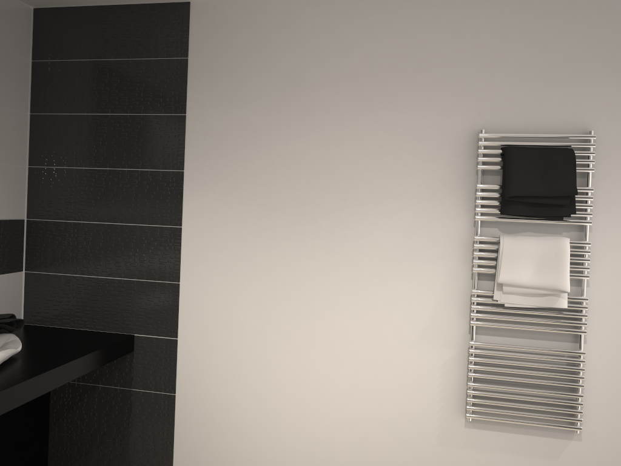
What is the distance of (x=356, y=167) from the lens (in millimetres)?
2502

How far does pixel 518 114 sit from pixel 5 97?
247 centimetres

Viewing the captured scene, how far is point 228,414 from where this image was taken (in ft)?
8.66

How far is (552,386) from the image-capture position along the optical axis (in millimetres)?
2334

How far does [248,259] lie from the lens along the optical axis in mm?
2613

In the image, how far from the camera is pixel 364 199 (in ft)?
8.19

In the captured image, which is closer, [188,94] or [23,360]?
[23,360]

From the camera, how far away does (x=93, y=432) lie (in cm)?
279

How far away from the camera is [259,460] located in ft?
8.56

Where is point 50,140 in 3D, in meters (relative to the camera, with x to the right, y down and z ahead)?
(-1.37, -0.39, 2.83)

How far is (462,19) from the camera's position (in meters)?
2.40

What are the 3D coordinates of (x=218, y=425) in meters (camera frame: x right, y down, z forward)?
(-0.46, 1.04, 2.65)

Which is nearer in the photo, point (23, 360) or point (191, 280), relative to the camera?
point (23, 360)

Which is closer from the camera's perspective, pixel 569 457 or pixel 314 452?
pixel 569 457

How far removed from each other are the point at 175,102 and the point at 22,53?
87 cm

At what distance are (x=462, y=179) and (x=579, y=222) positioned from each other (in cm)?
51

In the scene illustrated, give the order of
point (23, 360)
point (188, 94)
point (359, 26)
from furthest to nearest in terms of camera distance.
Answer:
1. point (188, 94)
2. point (359, 26)
3. point (23, 360)

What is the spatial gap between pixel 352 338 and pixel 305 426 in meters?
0.48

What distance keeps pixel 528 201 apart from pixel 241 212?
4.28 feet

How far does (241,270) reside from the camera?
2.62 meters

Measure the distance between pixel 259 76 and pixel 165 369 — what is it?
60.0 inches

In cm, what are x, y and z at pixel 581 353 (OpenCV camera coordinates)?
(115, 58, 227)

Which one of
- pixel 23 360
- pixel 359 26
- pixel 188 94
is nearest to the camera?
pixel 23 360
